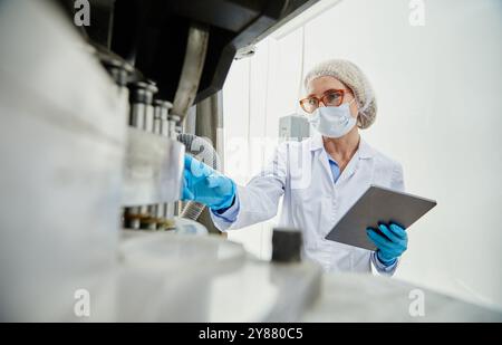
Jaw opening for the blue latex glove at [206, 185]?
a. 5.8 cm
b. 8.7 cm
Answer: b
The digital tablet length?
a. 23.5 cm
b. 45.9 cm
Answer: a
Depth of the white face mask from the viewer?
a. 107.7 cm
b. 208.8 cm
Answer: a
